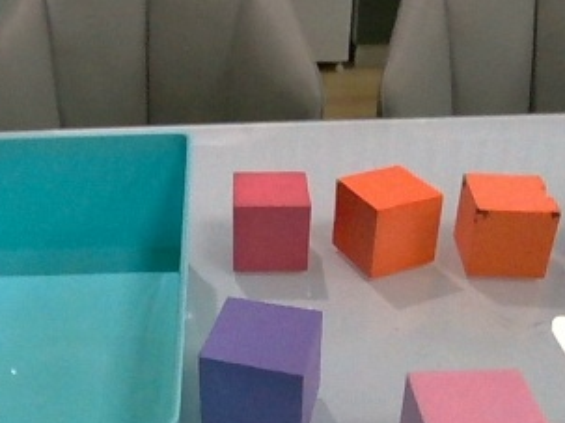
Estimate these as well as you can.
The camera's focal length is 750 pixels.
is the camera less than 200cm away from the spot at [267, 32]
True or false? true
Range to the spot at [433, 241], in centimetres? approx. 59.7cm
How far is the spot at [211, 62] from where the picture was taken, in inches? approx. 40.1in
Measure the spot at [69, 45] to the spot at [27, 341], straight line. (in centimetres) approx. 63.6cm
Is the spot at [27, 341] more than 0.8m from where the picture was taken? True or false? false
